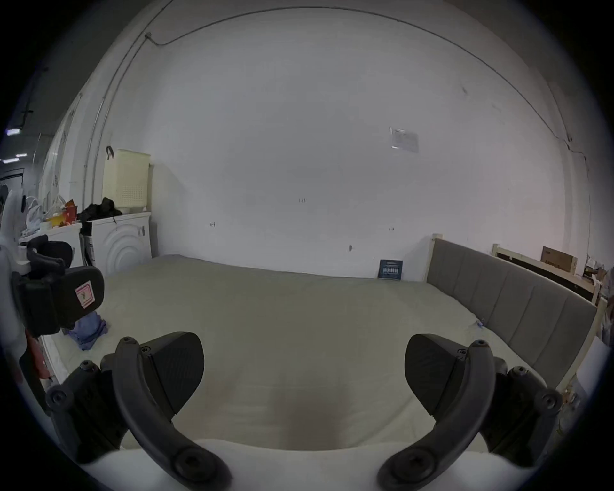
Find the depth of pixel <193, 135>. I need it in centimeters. 106.5 cm
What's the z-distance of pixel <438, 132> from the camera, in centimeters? 96.3 cm
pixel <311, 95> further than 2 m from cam no
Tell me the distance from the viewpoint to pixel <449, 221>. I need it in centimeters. 108.4 cm
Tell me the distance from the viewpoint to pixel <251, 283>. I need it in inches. 36.1 in
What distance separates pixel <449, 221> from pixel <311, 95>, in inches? 53.1 in
